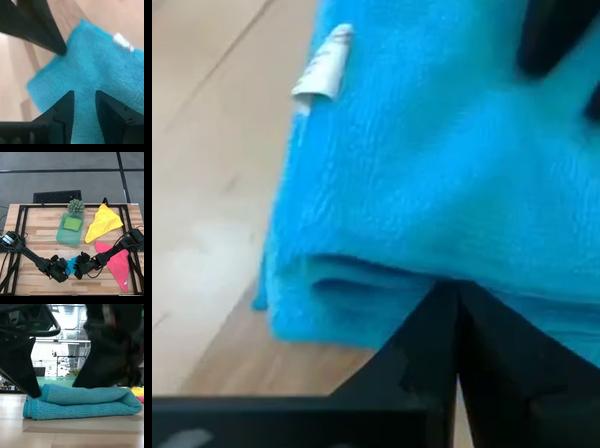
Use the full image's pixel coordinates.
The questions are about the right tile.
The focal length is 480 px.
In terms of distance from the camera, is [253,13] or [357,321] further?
[253,13]

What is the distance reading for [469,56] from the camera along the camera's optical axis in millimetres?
115

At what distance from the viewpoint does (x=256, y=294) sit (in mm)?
127

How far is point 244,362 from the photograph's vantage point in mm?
123

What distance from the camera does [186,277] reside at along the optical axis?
12.7 cm

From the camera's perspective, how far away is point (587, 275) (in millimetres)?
101

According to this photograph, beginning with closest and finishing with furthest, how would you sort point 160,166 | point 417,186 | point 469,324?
1. point 469,324
2. point 417,186
3. point 160,166

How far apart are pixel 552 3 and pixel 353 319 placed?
89 mm

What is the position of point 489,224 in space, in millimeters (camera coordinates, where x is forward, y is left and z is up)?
(104, -25, 0)

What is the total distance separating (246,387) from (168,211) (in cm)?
5.1

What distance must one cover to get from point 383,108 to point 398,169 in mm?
15

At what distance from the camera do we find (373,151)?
10.7 centimetres

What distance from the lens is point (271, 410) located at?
0.035m

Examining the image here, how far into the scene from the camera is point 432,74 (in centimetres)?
11.3

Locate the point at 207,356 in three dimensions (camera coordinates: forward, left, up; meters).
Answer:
(0.123, 0.043, -0.034)

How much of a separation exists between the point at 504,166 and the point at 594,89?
30mm

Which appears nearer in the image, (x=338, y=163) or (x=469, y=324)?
(x=469, y=324)
